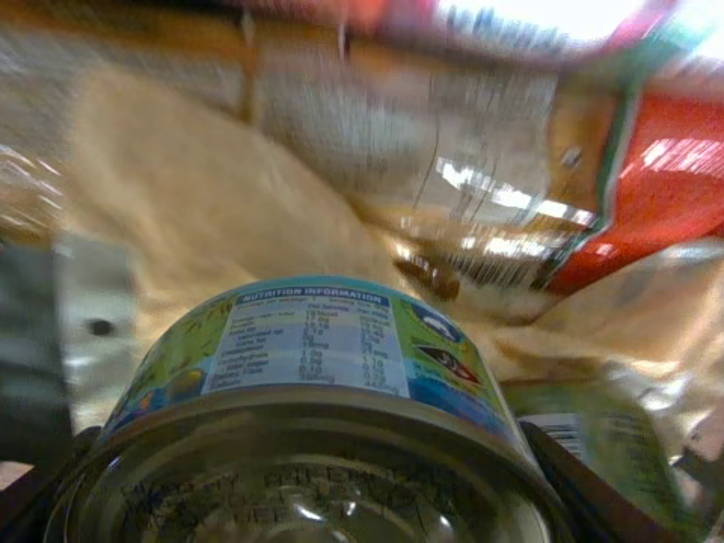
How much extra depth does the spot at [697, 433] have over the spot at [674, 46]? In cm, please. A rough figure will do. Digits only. 8
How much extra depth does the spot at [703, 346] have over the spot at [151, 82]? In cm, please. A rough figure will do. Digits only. 5
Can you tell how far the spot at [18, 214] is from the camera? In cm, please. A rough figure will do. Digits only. 14
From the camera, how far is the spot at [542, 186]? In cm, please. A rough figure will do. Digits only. 14
